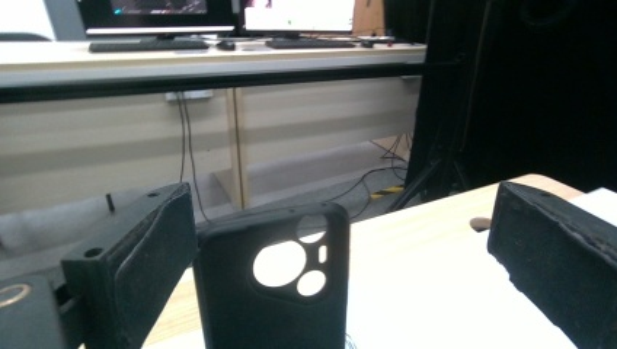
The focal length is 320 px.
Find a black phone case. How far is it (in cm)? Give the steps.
Location: (258, 316)
Opposite edges: (195, 276), (347, 276)
Apparent size = 347 − 195 = 152 px
Real size ≈ 7.8 cm
Distance from the camera = focal length × real size ÷ apparent size = 320 × 7.8 ÷ 152 = 16.4 cm
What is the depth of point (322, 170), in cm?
200.3
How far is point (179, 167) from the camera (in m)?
1.324
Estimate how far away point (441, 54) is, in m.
1.253
